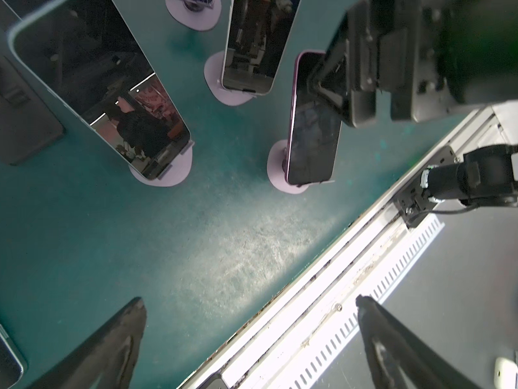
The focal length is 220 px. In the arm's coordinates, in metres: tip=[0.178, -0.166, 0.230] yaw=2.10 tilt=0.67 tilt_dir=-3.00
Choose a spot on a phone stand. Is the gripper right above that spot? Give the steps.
Phone stand: at (197, 17)
Going straight down, the gripper lands at: (202, 249)
Gap right in the image ≈ -0.017 m
Gap up in the image ≈ 0.332 m
Image right, in the arm's axes = (cos(yaw), sin(yaw)) = (cos(2.10), sin(2.10)) = (-0.505, 0.863)
Image up, in the arm's axes = (-sin(yaw), cos(yaw)) = (-0.863, -0.505)
Move = gap right * image right + gap up * image up = -0.017 * (-0.505, 0.863) + 0.332 * (-0.863, -0.505) = (-0.278, -0.182) m
Goal = tip + move = (0.178, -0.166) + (-0.278, -0.182) = (-0.100, -0.348) m
Length of the move = sqrt((-0.278)^2 + (-0.182)^2) = 0.332 m
Lined up (within 0.02 m)? 0.332 >= 0.02, so no
